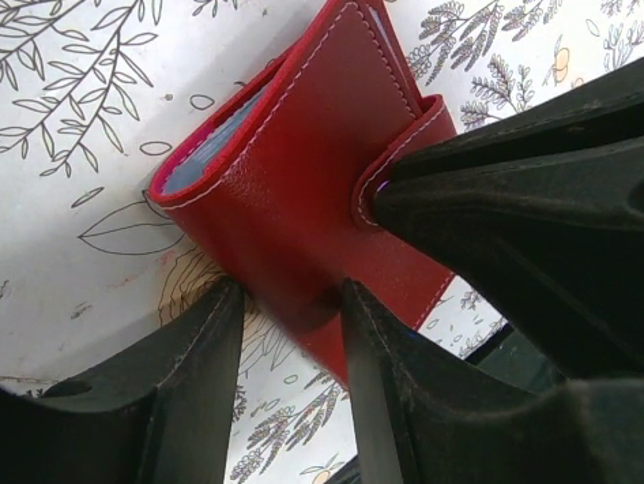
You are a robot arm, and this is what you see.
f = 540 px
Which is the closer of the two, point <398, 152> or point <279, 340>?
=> point <398, 152>
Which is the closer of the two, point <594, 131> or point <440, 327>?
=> point <594, 131>
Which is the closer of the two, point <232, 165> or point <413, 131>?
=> point <232, 165>
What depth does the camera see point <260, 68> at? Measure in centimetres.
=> 13.1 centimeters
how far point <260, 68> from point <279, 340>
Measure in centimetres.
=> 8.4 centimeters
